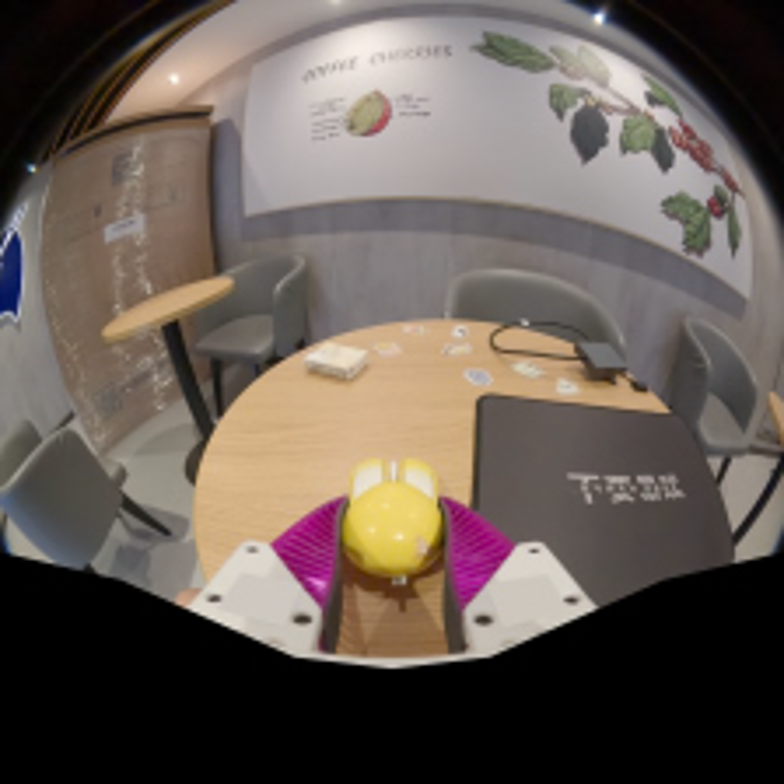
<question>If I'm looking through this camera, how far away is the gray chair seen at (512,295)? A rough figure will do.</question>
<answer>Around 103 cm.</answer>
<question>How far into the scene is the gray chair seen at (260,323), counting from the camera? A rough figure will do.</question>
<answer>Around 157 cm.</answer>
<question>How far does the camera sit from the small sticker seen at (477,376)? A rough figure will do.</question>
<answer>Around 36 cm.</answer>
